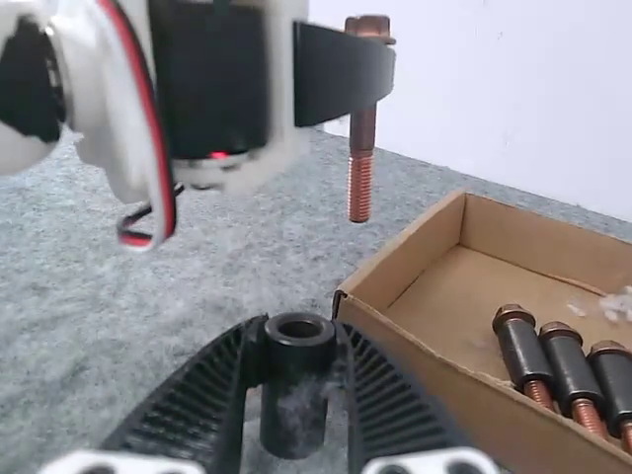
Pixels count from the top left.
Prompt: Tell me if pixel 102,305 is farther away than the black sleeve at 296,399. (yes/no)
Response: yes

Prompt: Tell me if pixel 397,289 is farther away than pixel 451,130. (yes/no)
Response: no

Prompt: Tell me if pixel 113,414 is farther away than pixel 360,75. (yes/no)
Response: yes

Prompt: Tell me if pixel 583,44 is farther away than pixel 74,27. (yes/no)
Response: yes

